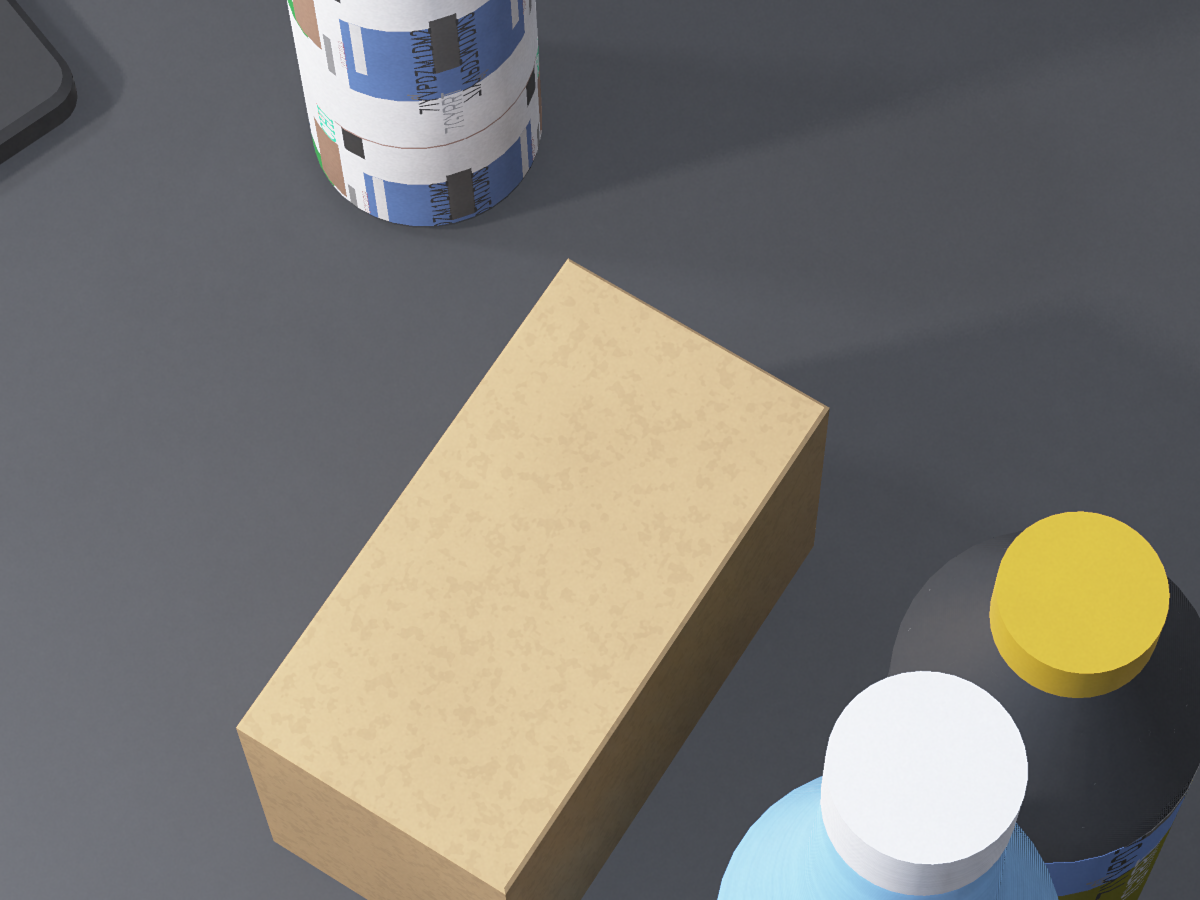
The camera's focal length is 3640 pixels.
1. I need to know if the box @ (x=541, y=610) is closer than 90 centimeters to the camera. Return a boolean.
true
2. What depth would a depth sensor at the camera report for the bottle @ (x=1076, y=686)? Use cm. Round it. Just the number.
63
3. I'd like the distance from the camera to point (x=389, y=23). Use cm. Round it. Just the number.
74
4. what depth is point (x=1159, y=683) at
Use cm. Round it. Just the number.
65
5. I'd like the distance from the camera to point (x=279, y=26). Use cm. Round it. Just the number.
85
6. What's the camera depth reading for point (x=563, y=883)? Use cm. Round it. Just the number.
74
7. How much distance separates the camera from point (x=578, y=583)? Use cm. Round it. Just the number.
72
